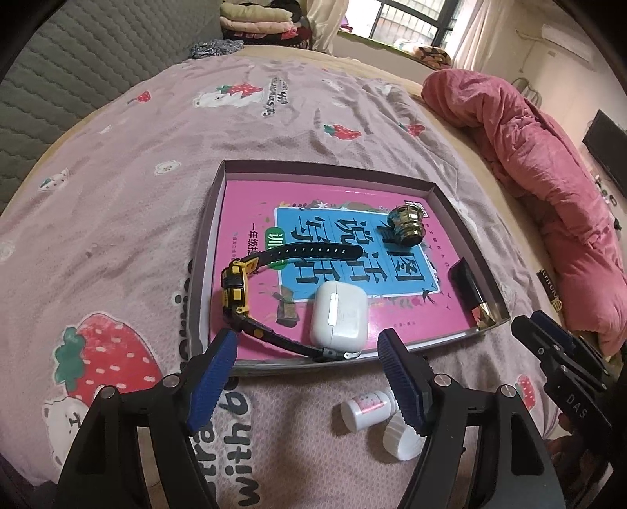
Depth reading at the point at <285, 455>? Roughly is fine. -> 14 centimetres
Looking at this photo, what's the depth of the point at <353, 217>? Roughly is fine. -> 27 centimetres
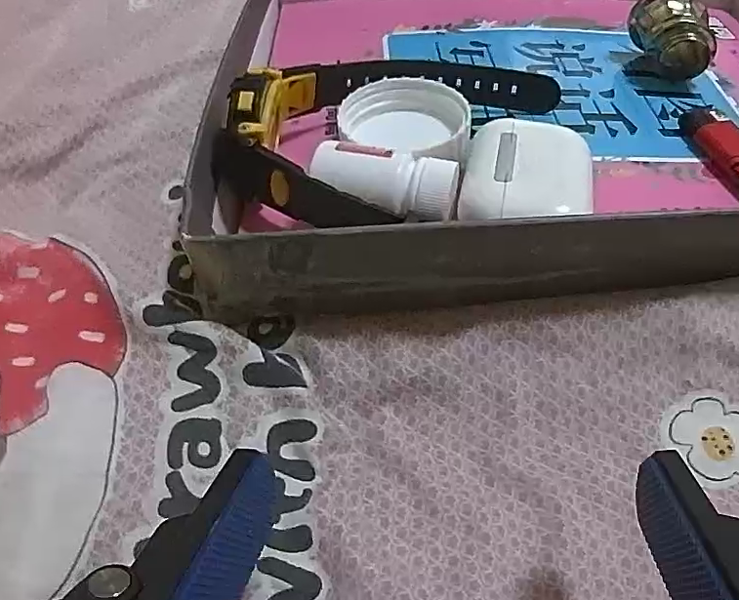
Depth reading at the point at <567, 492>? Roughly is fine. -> 16 centimetres
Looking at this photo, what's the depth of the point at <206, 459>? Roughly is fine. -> 16 centimetres
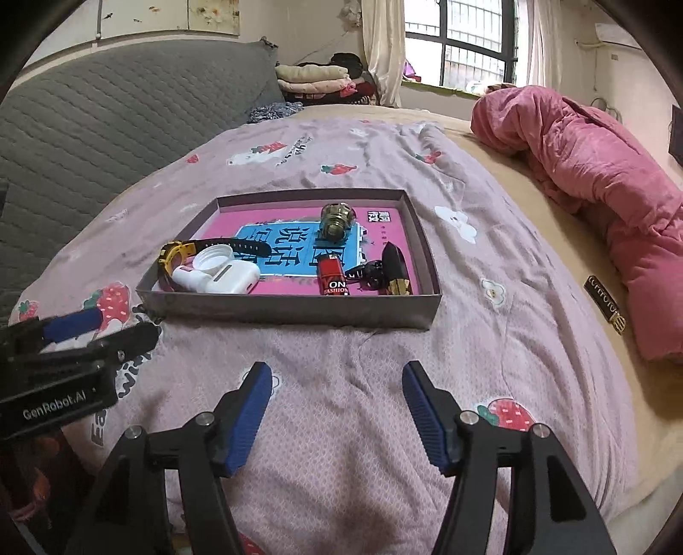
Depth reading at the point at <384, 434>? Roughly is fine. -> 16 centimetres
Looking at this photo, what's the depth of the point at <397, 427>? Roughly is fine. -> 16 centimetres
